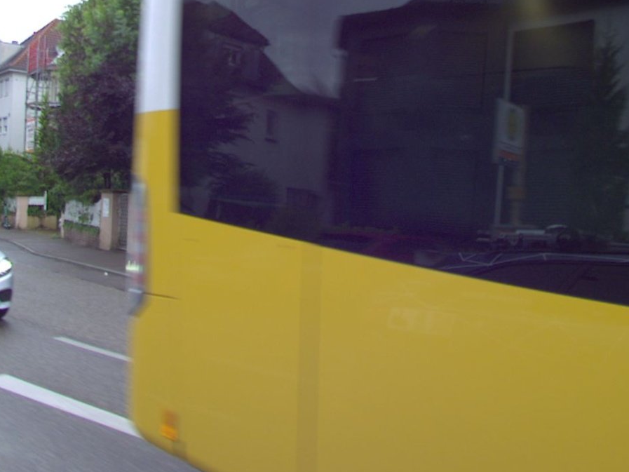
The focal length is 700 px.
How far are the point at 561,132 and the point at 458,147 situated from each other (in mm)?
385

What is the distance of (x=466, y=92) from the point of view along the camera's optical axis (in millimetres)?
2375

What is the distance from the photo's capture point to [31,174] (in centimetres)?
3224

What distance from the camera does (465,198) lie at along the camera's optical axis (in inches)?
98.2

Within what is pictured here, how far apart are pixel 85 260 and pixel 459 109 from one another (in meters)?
15.5

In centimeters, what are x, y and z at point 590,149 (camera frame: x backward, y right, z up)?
(-214, 80, 25)

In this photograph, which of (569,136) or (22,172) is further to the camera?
(22,172)

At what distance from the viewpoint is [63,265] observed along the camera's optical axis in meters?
14.9

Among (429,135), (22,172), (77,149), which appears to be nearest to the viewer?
(429,135)

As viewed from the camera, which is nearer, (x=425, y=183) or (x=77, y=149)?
(x=425, y=183)

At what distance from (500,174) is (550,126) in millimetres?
309

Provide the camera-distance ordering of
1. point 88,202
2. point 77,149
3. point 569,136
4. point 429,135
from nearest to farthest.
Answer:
point 569,136 → point 429,135 → point 77,149 → point 88,202

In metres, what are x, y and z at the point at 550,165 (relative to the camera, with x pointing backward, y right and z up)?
(-2.36, 0.76, 0.23)

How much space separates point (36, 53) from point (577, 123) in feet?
159

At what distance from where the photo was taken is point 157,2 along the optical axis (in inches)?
122

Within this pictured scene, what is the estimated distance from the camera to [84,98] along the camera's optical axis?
59.9ft

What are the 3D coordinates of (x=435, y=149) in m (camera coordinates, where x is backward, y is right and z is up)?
(-2.46, 0.42, 0.30)

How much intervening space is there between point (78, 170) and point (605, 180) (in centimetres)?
2213

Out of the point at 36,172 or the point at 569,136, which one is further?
the point at 36,172

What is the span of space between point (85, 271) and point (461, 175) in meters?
12.8

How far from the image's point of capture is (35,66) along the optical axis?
41.8m

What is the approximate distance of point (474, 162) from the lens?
93.5 inches

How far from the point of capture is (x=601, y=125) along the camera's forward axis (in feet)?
7.17
